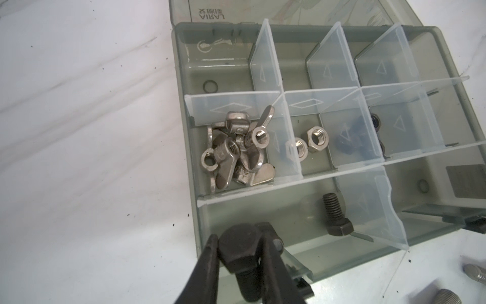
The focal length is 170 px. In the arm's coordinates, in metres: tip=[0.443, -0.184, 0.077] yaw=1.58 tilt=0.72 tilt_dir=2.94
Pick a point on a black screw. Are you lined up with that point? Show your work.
Black screw: pixel (237, 254)
Going straight down, the gripper lands at: (239, 246)
Error right in the image ≈ -0.004 m
Error up in the image ≈ 0.001 m
Image right, in the arm's axes = (cos(yaw), sin(yaw)) = (cos(1.58), sin(1.58)) = (-0.009, 1.000)
Image up, in the arm's axes = (-sin(yaw), cos(yaw)) = (-1.000, -0.009)
Move = error right · image right + error up · image up = -0.004 · (-0.009, 1.000) + 0.001 · (-1.000, -0.009) = (-0.001, -0.004) m
Goal = tip + move = (0.443, -0.184) + (-0.001, -0.004) = (0.442, -0.188) m
Length of the move = √((-0.001)² + (-0.004)²) = 0.004 m
Lined up (within 0.02 m)? 0.004 < 0.02, so yes
